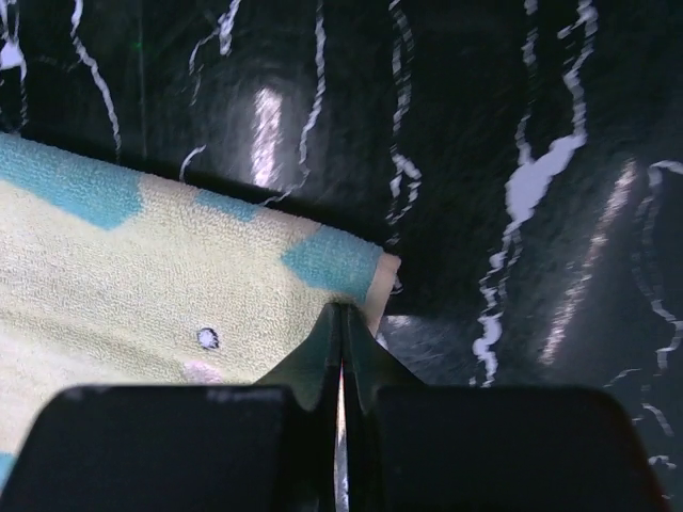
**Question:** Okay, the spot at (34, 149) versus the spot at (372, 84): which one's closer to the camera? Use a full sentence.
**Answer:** Comparing the spot at (34, 149) and the spot at (372, 84), the smaller distance from the camera belongs to the spot at (372, 84).

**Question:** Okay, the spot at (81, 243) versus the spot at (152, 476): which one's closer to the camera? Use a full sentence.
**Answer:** Comparing the spot at (81, 243) and the spot at (152, 476), the smaller distance from the camera belongs to the spot at (152, 476).

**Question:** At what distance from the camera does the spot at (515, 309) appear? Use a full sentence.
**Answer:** The spot at (515, 309) is at a depth of 14.0 cm.

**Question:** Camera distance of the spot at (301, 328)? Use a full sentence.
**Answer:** The camera sees the spot at (301, 328) at a depth of 15.1 cm.

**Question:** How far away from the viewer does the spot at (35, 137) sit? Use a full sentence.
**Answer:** The range from the camera to the spot at (35, 137) is 15.1 cm.

